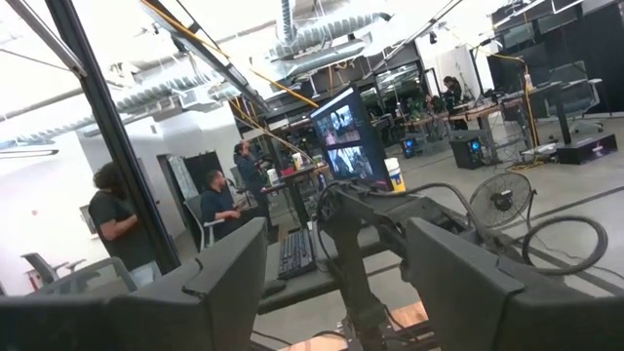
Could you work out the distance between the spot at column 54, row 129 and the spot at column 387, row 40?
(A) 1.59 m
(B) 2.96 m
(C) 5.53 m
C

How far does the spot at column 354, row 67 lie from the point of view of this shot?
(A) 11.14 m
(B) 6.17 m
B

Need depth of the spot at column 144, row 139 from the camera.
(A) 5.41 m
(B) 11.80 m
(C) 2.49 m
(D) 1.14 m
A

